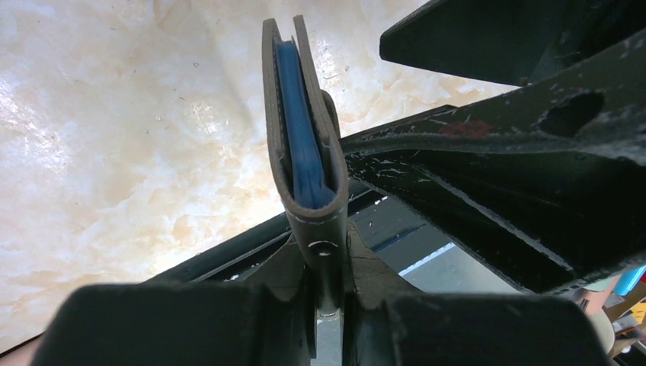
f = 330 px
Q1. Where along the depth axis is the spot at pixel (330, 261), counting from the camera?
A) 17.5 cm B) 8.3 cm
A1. B

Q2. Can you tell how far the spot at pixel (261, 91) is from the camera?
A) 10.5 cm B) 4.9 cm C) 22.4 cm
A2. C

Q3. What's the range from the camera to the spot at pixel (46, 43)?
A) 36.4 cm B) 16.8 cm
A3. B

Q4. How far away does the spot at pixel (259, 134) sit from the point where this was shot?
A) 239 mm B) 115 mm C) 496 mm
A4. A

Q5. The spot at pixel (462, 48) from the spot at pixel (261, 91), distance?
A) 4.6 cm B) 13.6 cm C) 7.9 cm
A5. B

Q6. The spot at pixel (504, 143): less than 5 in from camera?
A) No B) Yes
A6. B

